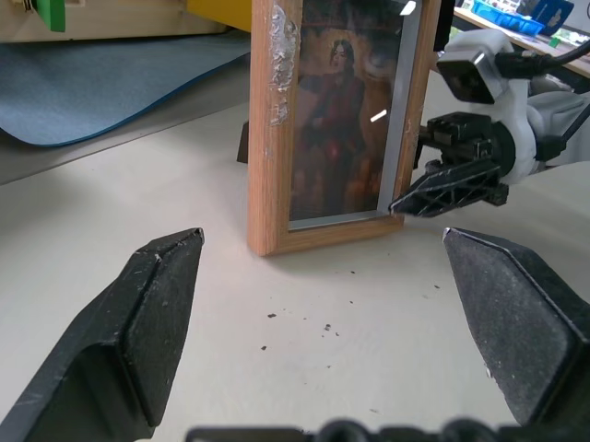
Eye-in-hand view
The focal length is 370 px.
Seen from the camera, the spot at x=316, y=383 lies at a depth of 18.3 centimeters.
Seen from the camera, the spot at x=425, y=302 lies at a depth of 24.4 centimeters.
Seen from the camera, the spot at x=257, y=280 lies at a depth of 22.0 centimeters.
